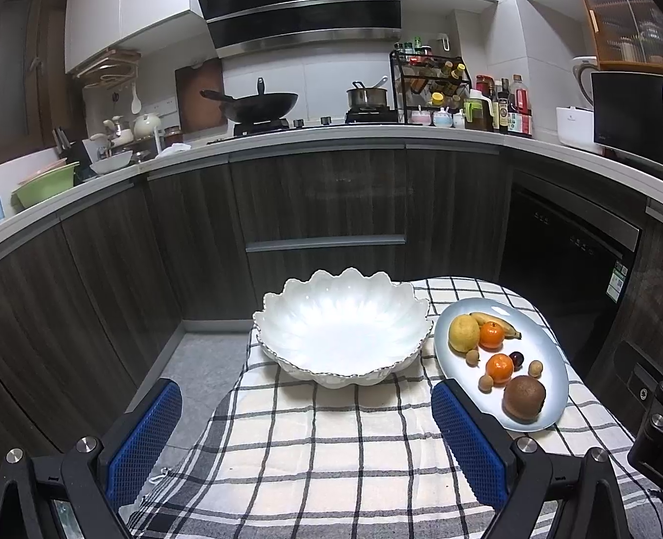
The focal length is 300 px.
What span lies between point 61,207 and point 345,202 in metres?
0.913

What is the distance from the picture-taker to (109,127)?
1.163m

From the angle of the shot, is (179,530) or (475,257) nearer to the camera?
(179,530)

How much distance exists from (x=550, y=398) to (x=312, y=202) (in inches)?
35.62

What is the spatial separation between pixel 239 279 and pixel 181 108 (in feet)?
3.392

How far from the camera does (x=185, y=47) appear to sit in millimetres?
1165

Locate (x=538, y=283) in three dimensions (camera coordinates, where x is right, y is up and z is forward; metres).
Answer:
(0.677, -0.029, 0.816)

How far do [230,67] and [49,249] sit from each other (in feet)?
4.114

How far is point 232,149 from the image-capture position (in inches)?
36.65

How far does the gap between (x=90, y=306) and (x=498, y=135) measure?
4.747 ft

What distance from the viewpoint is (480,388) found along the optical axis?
0.382m

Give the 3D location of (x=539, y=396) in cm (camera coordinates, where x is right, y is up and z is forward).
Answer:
(28.1, -15.8, 30.4)

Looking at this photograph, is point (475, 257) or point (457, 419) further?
point (475, 257)

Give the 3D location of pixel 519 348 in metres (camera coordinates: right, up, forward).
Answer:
(0.336, -0.131, 0.447)

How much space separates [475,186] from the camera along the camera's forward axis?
0.981 metres

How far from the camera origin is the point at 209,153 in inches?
36.81

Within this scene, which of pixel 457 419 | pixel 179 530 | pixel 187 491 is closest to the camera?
pixel 457 419

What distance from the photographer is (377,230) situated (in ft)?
3.524

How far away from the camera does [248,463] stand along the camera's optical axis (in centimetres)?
30.4

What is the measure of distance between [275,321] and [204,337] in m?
0.956

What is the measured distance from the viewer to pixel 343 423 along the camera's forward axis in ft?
1.188

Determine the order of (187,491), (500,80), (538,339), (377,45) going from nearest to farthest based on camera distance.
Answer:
(187,491) → (538,339) → (500,80) → (377,45)

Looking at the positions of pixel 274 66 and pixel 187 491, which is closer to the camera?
pixel 187 491
